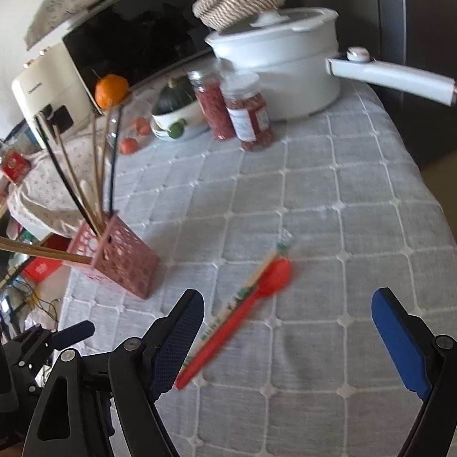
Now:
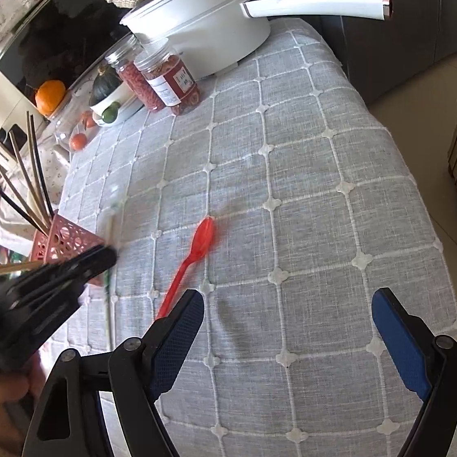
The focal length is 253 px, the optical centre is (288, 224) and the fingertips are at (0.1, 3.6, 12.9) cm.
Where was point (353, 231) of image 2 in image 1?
[412, 288]
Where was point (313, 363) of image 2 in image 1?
[369, 396]
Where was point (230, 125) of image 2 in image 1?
[304, 175]
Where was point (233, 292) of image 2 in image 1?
[301, 329]
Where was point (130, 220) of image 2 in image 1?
[187, 241]
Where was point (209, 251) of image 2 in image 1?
[279, 289]
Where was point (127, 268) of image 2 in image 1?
[180, 288]
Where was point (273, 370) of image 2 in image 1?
[332, 401]
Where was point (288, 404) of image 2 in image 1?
[342, 431]
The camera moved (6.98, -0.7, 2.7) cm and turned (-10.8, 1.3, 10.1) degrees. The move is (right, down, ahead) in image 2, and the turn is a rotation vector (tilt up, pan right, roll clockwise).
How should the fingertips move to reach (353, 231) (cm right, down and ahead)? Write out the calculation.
Match in image 1: (412, 288)
Lens distortion: too large to triangulate
Estimated depth: about 20.8 cm
Right of the camera = (x - centre x) * depth / focal length = (353 - 288) * 20.8 / 253 = 5.3 cm
Down from the camera = (y - centre y) * depth / focal length = (231 - 224) * 20.8 / 253 = 0.6 cm
Offset = (right, down, depth) - fingertips = (5.3, 0.6, 20.8) - (0.1, 3.6, 12.9) = (5.2, -3.0, 7.9) cm
Would the fingertips close on that exact spot? no
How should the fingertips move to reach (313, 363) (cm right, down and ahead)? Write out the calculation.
Match in image 1: (369, 396)
Lens distortion: too large to triangulate
Estimated depth: about 17.4 cm
Right of the camera: about 1.9 cm
Down from the camera: about 10.8 cm
Offset = (right, down, depth) - fingertips = (1.9, 10.8, 17.4) - (0.1, 3.6, 12.9) = (1.8, 7.2, 4.5) cm
Would the fingertips close on that exact spot? no
